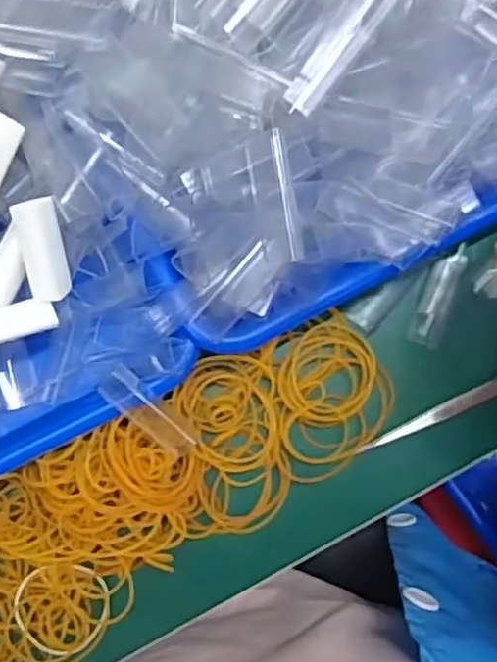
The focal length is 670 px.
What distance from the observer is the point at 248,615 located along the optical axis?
1.359 feet

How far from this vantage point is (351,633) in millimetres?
360

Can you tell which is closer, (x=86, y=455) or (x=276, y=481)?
(x=86, y=455)

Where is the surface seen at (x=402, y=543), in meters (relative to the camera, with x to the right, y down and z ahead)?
(0.103, 0.147, 0.466)

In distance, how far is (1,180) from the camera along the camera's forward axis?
308 mm

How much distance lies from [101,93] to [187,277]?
94 mm

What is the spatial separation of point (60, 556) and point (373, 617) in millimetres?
179

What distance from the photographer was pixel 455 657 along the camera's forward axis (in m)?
0.326

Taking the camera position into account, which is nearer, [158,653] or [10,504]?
[10,504]

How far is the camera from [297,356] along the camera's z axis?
1.200ft

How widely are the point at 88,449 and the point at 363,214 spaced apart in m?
0.175

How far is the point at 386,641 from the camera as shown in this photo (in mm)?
338

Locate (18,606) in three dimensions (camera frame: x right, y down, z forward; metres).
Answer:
(-0.120, 0.144, 0.325)

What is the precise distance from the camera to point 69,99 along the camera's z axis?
30.8 cm

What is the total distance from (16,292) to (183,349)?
0.289ft

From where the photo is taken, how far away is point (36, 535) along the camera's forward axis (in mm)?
329

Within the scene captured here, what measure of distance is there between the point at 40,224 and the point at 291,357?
5.76 inches

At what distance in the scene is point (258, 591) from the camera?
45.5cm

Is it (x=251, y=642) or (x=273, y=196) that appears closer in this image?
(x=273, y=196)

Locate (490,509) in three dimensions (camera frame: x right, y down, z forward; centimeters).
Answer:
(21.6, 16.6, 63.7)

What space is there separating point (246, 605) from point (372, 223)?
255 mm
